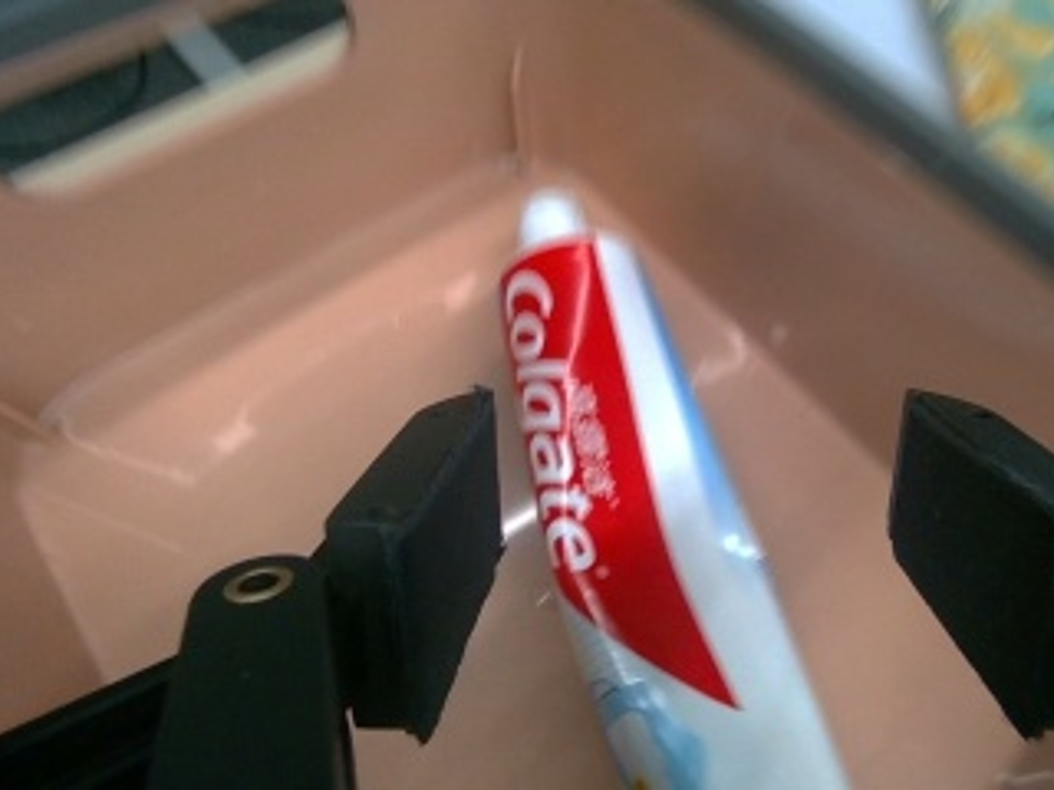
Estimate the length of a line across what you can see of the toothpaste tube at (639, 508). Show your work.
Physical size ≈ 3.7 cm
Opposite edges: (548, 543), (724, 477)
Size in the image = √((724 - 548)² + (543 - 477)²) = 188 px
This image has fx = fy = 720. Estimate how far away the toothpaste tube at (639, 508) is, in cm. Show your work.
Depth = focal length · physical size / size in the image = 720 · 3.7 / 188 = 14.2 cm
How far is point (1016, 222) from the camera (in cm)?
12.3
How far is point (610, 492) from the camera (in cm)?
13.6
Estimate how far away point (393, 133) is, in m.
0.200
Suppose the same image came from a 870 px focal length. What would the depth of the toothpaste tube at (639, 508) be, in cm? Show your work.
Depth = focal length · physical size / size in the image = 870 · 3.7 / 188 = 17.1 cm
